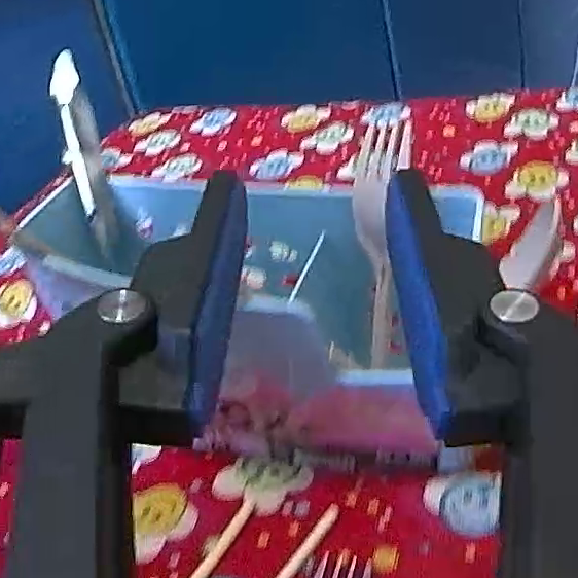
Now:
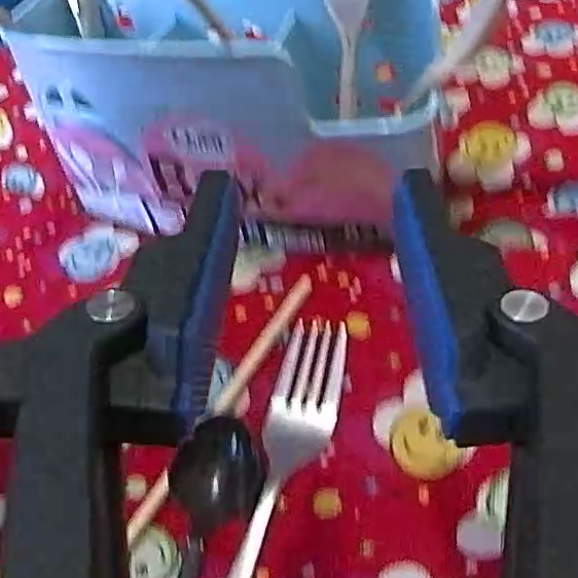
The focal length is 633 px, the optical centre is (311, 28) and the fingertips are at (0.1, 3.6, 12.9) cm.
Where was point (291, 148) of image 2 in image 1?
[317, 385]
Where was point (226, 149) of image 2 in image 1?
[248, 381]
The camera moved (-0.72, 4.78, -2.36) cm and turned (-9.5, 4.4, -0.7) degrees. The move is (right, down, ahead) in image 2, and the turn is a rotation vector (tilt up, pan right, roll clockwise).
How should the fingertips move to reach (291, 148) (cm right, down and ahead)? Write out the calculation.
In image 1: (317, 385)
Lens distortion: too large to triangulate
Depth by eye ≈ 24.1 cm
Right of the camera = (x − centre x) × depth ÷ focal length = (291 − 311) × 24.1 ÷ 633 = -0.8 cm
Down from the camera = (y − centre y) × depth ÷ focal length = (148 − 28) × 24.1 ÷ 633 = 4.6 cm
Offset = (right, down, depth) − fingertips = (-0.8, 4.6, 24.1) − (0.1, 3.6, 12.9) = (-0.9, 1.0, 11.2) cm
Would closing now pinch that exact spot? no
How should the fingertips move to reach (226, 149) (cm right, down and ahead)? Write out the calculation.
In image 1: (248, 381)
Lens distortion: too large to triangulate
Depth by eye ≈ 24.9 cm
Right of the camera ≈ -3.4 cm
Down from the camera ≈ 4.9 cm
Offset = (right, down, depth) − fingertips = (-3.4, 4.9, 24.9) − (0.1, 3.6, 12.9) = (-3.5, 1.3, 12.0) cm
Would closing now pinch that exact spot? no
